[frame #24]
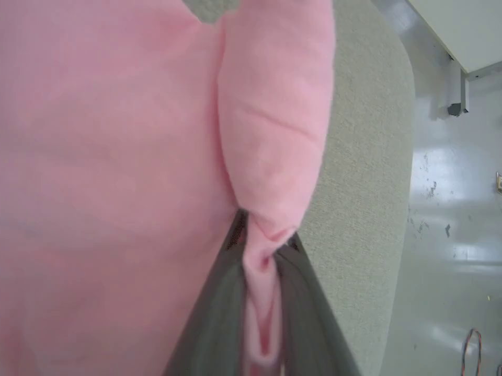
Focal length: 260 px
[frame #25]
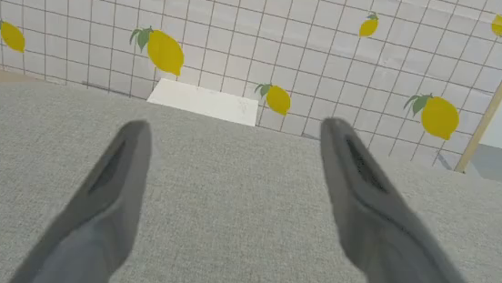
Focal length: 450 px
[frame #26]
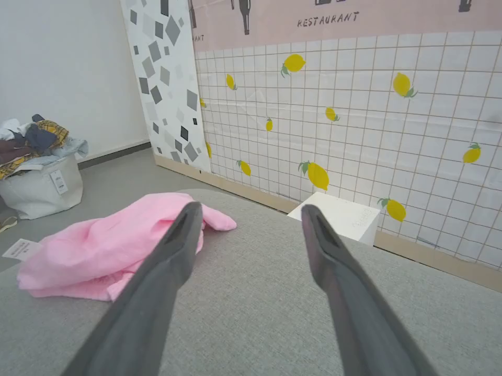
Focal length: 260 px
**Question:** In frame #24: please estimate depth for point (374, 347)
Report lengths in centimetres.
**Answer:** Roughly 23.1 centimetres

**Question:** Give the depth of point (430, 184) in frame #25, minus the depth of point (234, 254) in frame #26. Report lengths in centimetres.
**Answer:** 10.2 centimetres

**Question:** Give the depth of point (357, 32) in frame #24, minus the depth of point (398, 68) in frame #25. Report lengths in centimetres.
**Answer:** -66.9 centimetres

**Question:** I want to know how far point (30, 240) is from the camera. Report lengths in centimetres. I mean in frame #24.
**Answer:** Roughly 9.6 centimetres

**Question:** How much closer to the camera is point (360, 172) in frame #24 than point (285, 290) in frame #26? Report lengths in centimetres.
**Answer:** 4.0 centimetres

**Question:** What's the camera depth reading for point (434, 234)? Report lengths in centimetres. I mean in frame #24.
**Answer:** Roughly 105.5 centimetres

